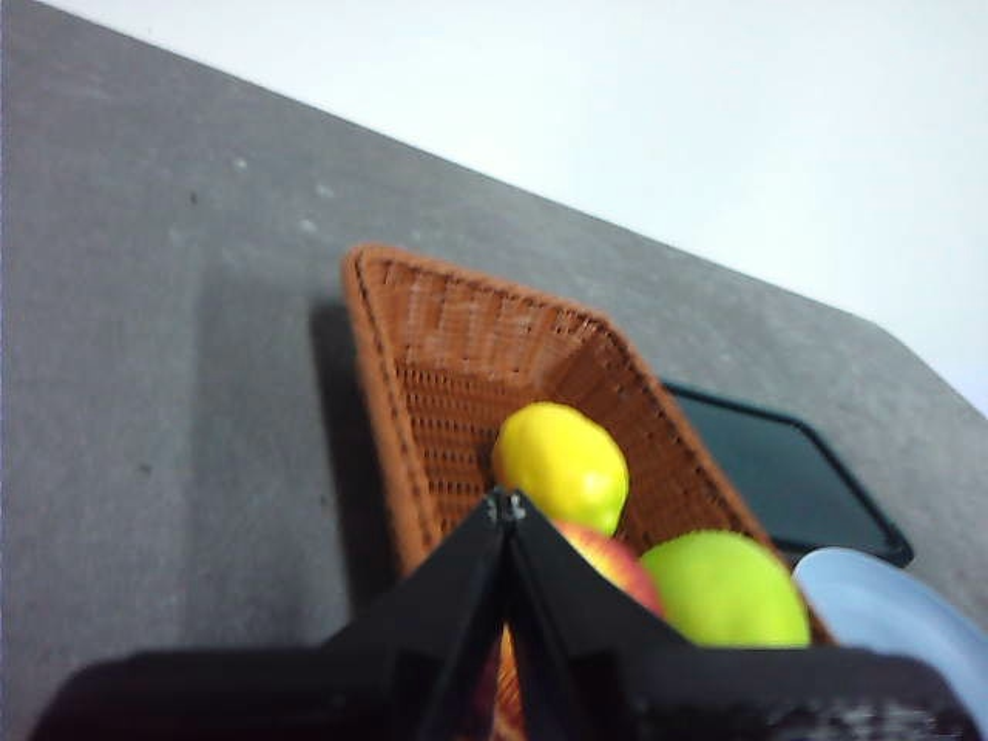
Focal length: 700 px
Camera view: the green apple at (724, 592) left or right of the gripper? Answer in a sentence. To reach the green apple at (724, 592), the hand has to go right.
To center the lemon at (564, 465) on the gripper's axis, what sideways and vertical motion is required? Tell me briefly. Move 1.1 inches right and 3.1 inches down.
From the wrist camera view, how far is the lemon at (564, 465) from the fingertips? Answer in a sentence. The gap from the gripper tips to the lemon at (564, 465) is around 7.4 inches.
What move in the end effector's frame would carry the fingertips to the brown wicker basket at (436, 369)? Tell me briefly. Go 1.7 inches left, 3.0 inches down and 11.2 inches forward.
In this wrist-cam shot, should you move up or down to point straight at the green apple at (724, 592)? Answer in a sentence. For pointing at the green apple at (724, 592), the required shift in the wrist image is down.
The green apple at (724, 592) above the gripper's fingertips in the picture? No.
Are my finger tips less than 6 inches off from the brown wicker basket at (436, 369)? No
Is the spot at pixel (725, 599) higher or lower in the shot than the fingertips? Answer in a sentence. In the shot, the spot at pixel (725, 599) appears lower than the fingertips.
